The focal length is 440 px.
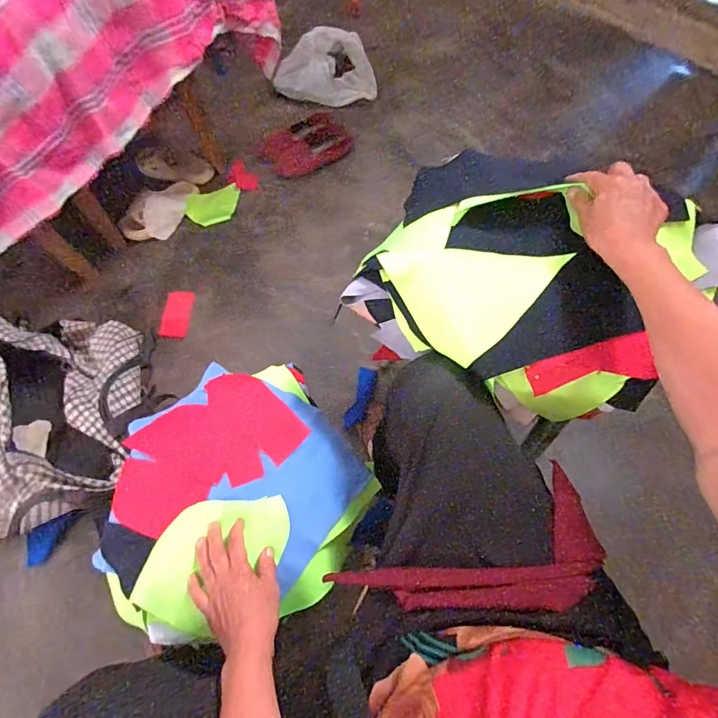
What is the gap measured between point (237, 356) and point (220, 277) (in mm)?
213

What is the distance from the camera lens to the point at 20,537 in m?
0.843

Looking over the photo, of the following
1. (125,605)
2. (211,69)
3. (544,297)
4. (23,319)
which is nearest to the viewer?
(544,297)

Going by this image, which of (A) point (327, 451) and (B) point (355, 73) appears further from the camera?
(B) point (355, 73)

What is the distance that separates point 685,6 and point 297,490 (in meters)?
2.042

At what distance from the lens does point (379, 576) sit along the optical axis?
467 millimetres

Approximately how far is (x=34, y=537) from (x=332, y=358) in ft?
2.216

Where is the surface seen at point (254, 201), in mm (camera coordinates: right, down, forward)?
(-284, -429, 1199)

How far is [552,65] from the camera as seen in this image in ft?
4.445

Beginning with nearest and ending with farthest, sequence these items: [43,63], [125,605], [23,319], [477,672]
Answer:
1. [477,672]
2. [125,605]
3. [43,63]
4. [23,319]

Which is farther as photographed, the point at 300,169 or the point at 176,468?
the point at 300,169

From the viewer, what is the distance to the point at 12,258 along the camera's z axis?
3.076 feet

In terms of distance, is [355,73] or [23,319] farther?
[355,73]

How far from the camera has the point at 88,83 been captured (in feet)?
2.442

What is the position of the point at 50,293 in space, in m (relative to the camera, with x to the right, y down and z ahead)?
(-0.694, -0.148, 0.991)

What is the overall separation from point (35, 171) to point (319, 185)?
64.1 centimetres

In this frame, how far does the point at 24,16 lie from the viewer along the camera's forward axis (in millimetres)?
644

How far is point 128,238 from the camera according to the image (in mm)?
1135

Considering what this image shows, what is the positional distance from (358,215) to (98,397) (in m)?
0.747

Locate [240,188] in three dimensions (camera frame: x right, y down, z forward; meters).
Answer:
(-0.330, -0.475, 1.229)

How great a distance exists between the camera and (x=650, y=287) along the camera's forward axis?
0.425 m

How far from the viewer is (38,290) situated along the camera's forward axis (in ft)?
3.217

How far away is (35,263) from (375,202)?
81.2 cm
